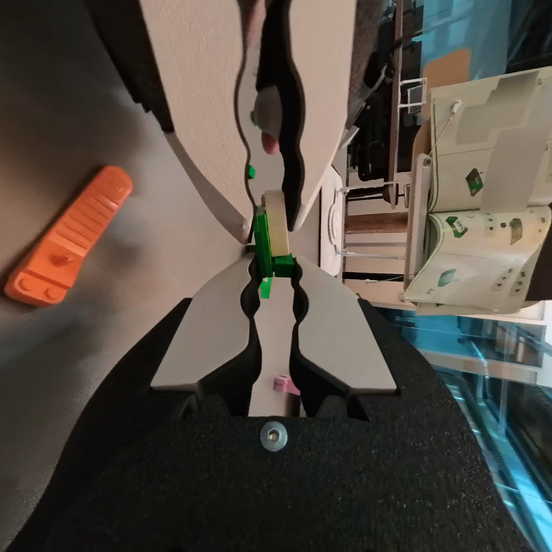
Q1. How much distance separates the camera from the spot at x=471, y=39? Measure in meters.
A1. 3.184 meters

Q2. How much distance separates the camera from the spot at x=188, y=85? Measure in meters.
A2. 0.070 meters

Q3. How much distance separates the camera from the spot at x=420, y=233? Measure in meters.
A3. 0.399 meters

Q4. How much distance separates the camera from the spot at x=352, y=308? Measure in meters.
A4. 0.090 meters

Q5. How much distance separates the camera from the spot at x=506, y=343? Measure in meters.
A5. 3.259 meters

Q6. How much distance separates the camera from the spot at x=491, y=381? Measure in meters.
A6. 4.550 meters

